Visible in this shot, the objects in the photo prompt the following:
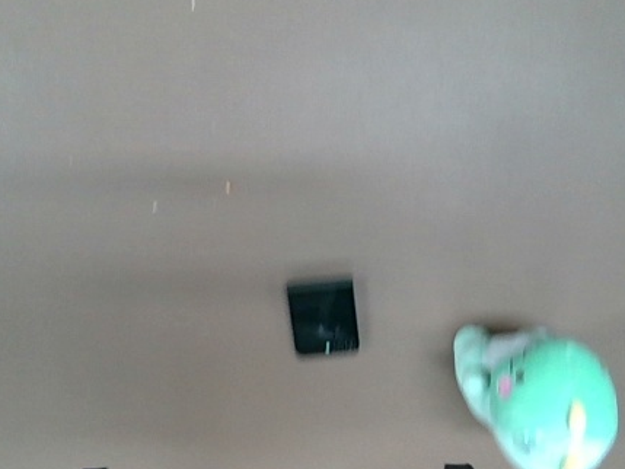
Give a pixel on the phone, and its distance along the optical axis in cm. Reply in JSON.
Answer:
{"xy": [324, 316], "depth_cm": 60.3}

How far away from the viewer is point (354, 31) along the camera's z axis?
556mm

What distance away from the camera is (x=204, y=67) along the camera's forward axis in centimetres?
57.0

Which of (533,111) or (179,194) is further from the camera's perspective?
(179,194)

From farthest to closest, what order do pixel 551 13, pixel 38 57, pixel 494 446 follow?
pixel 494 446, pixel 38 57, pixel 551 13

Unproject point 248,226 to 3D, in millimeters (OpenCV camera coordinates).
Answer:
(-68, -8, 598)

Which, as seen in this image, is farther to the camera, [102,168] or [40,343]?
[40,343]

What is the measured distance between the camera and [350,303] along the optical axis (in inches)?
23.54

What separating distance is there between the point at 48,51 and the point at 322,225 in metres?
0.326

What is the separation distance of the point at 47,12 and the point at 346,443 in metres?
0.556

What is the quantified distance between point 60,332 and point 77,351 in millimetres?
29

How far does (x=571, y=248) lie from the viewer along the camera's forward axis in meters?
0.583

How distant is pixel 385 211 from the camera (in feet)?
1.926

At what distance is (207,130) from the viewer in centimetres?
58.2

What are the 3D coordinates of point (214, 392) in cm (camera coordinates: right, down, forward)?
(-11.2, 18.2, 63.7)

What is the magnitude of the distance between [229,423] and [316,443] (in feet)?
0.343

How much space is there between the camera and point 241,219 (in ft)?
1.958

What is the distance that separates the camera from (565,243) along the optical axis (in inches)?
22.94
